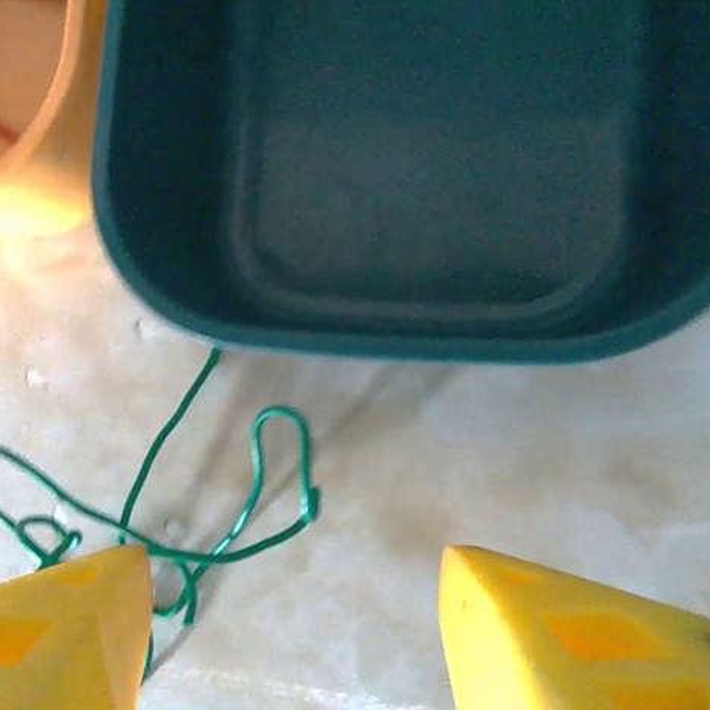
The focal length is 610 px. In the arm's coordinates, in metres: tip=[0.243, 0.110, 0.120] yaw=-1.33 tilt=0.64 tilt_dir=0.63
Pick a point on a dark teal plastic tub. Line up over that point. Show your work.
Dark teal plastic tub: at (442, 166)
Where the gripper would land: (382, 500)
Offset right in the picture ≈ 0.024 m
Offset up in the picture ≈ 0.109 m
Picture right, in the arm's axes = (cos(yaw), sin(yaw)) = (cos(-1.33), sin(-1.33)) = (0.238, -0.971)
Picture up, in the arm's axes = (-sin(yaw), cos(yaw)) = (0.971, 0.238)
Move = offset right · picture right + offset up · picture up = 0.024 · (0.238, -0.971) + 0.109 · (0.971, 0.238) = (0.112, 0.003) m
Goal = tip + move = (0.243, 0.110) + (0.112, 0.003) = (0.355, 0.113) m
Length of the move = √(0.112² + 0.003²) = 0.112 m
Lined up already (within 0.02 m)? 0.112 ≥ 0.02, so no
